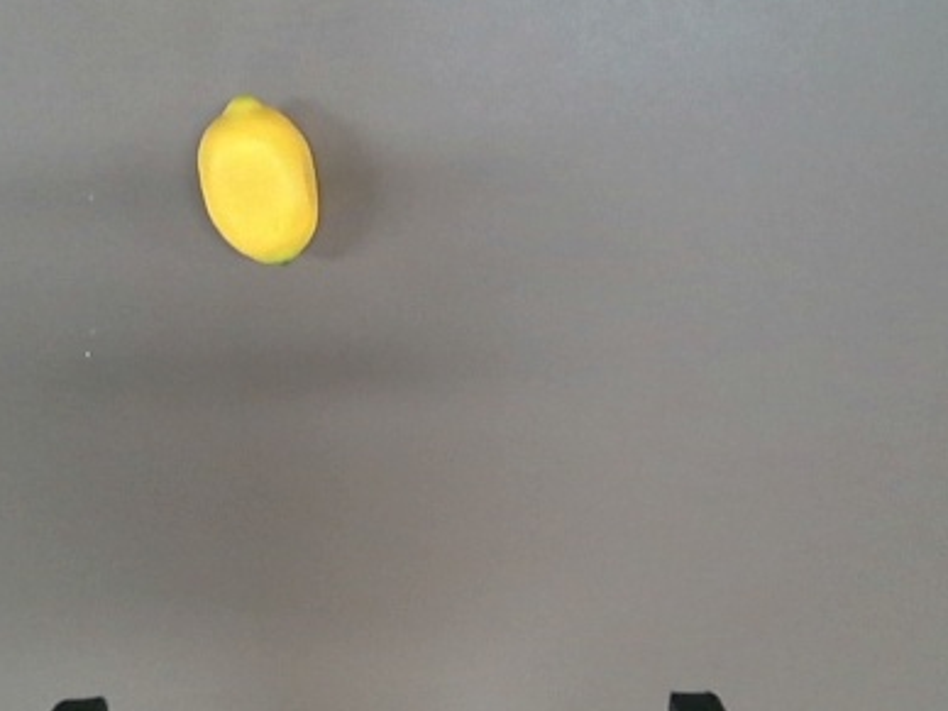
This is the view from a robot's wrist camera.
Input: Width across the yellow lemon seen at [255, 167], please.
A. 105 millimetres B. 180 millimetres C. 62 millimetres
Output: C.
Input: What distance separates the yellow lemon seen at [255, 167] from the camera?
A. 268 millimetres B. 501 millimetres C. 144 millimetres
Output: B.
